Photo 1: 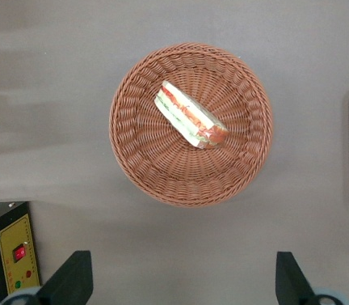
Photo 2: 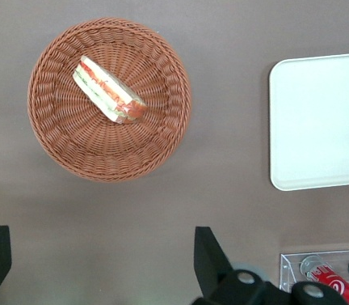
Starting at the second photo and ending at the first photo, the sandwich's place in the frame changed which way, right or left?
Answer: right
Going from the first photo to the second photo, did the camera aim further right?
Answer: yes
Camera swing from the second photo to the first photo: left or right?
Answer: left
